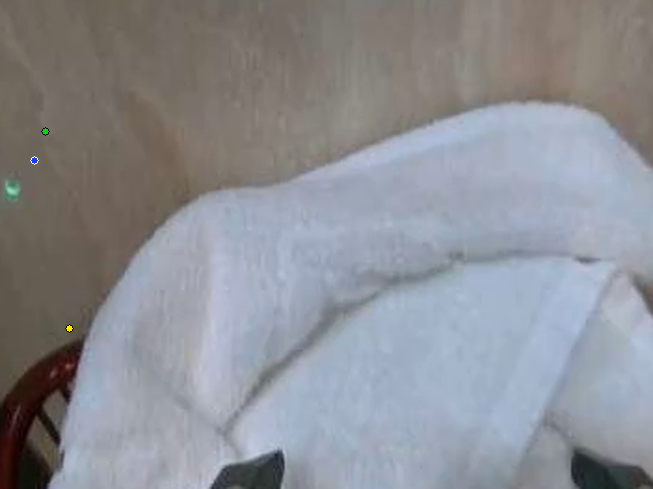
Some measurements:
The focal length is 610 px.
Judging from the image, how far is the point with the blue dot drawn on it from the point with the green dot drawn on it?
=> 15 millimeters.
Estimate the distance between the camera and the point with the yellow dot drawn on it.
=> 360 millimeters.
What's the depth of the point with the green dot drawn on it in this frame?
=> 299 millimeters.
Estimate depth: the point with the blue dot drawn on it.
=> 307 millimeters.
